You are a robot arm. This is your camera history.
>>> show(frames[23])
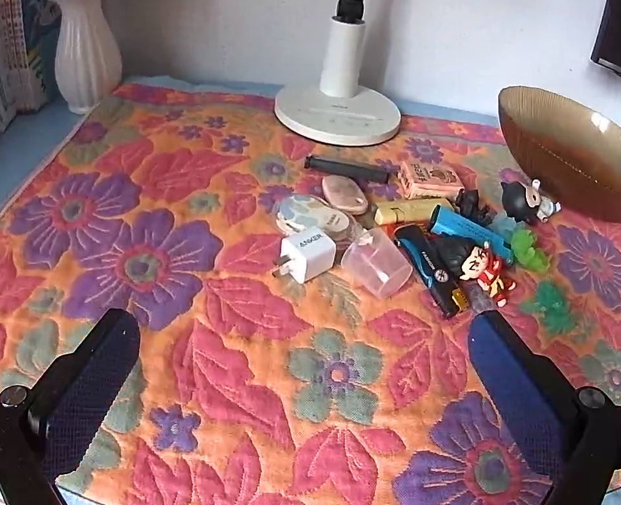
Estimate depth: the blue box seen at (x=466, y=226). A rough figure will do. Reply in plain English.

Roughly 12 inches.

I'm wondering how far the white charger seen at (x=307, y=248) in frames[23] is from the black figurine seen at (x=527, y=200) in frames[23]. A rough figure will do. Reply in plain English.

About 9 inches.

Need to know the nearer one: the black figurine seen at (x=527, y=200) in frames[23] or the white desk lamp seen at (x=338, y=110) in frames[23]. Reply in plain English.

The black figurine, I think.

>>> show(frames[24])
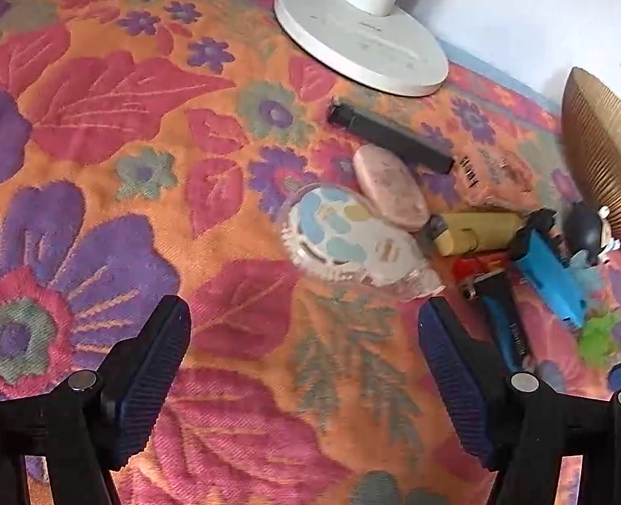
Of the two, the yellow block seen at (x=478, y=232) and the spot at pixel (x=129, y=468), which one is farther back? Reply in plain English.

The yellow block seen at (x=478, y=232) is farther.

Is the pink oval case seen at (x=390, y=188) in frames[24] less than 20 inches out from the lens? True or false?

true

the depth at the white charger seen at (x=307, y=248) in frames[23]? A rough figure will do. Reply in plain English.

I'd say 11 inches.

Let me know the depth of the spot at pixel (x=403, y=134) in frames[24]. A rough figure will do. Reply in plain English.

The depth is 9 inches.

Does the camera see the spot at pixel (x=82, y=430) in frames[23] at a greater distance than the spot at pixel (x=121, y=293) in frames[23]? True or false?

false

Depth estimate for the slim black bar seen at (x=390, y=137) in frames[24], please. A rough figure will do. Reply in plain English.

About 8 inches.

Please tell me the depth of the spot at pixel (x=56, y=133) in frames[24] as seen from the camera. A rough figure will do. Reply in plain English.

The camera is 6 inches from the spot at pixel (x=56, y=133) in frames[24].

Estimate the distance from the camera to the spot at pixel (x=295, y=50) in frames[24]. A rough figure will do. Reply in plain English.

Maybe 10 inches.

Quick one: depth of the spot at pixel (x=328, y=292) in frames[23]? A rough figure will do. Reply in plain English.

11 inches from the camera.

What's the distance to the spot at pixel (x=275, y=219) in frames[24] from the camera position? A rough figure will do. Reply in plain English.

Close to 7 inches.

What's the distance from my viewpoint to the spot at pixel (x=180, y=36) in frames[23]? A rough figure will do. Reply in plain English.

Roughly 19 inches.

